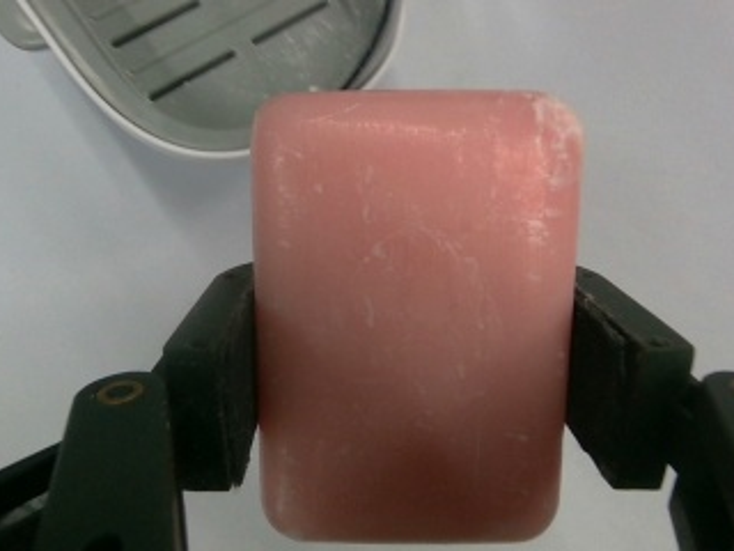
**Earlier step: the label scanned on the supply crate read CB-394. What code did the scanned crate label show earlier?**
The crate label read CB-394.

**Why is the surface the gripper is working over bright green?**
It's not green; it's whitish.

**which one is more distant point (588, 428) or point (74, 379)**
point (74, 379)

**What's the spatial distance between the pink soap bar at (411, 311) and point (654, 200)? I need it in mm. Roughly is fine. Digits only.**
135

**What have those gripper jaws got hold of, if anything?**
The gripper is holding a pink bar of soap.

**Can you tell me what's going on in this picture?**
A dark gripper holds a pink bar of soap above a pale surface, with a grey and white slotted dish partly visible at the top left.

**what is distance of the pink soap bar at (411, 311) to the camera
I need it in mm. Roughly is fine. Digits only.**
76

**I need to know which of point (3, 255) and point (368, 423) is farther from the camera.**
point (3, 255)

